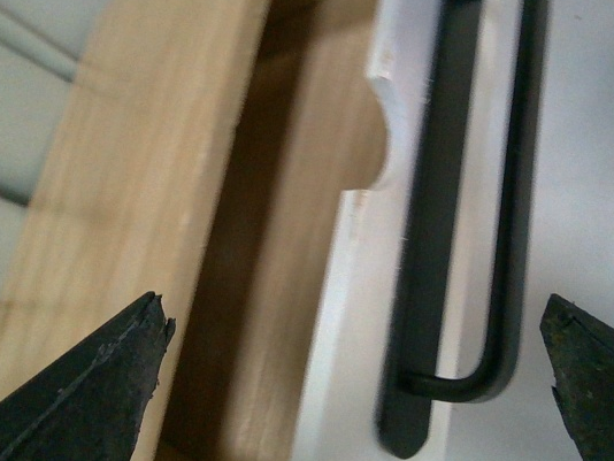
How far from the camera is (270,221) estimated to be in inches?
10.86

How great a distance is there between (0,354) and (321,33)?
307 mm

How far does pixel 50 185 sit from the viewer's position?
13.75 inches

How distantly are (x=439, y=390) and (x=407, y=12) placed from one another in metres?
0.130

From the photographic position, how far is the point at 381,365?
146 mm

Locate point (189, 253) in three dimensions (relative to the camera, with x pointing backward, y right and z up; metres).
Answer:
(-0.183, -0.047, -0.009)

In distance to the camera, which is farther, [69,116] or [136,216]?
[69,116]

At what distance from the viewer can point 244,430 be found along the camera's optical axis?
23.7 centimetres

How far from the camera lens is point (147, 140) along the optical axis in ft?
0.775

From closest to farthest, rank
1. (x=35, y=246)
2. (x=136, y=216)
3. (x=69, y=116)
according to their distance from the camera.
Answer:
(x=136, y=216) → (x=35, y=246) → (x=69, y=116)

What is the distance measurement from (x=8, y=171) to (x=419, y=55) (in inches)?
13.96

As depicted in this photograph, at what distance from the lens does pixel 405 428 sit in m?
0.150

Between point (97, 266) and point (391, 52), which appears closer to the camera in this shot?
point (391, 52)

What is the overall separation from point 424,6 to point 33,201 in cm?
33.6

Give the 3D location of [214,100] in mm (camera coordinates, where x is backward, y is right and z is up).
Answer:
(-197, -40, 56)

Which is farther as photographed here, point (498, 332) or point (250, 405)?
point (250, 405)

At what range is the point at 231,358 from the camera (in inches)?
10.30

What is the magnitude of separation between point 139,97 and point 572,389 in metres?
0.255

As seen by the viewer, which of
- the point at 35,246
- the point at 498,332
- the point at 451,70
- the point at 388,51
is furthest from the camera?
the point at 35,246

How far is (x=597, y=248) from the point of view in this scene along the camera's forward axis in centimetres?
26.8

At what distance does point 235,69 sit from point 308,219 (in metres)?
0.091

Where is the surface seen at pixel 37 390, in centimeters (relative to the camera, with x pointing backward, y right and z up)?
(-6.8, -4.0, -2.4)

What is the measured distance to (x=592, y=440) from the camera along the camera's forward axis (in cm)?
8.5
